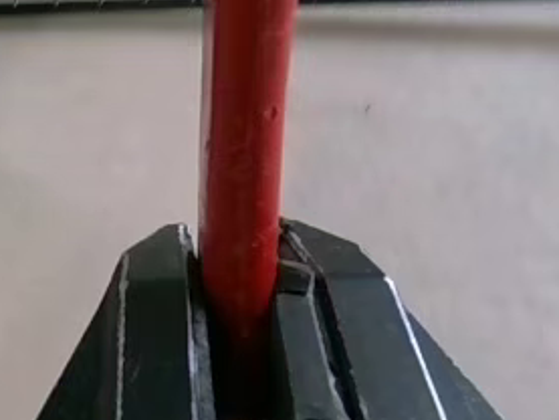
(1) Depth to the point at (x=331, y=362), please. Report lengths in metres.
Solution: 0.072 m
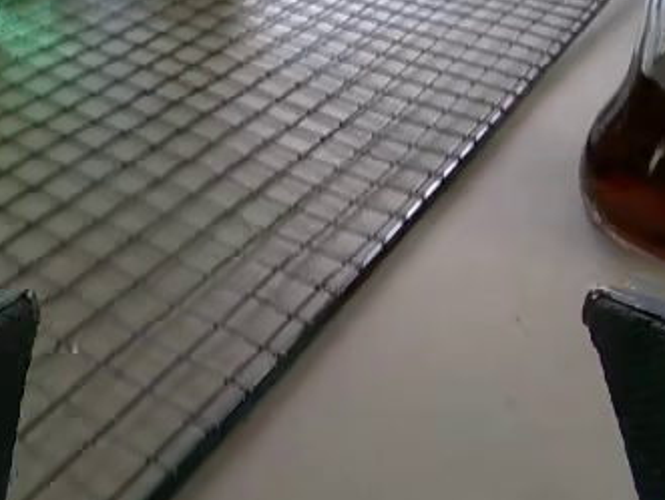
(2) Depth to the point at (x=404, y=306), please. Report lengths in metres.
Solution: 0.199 m
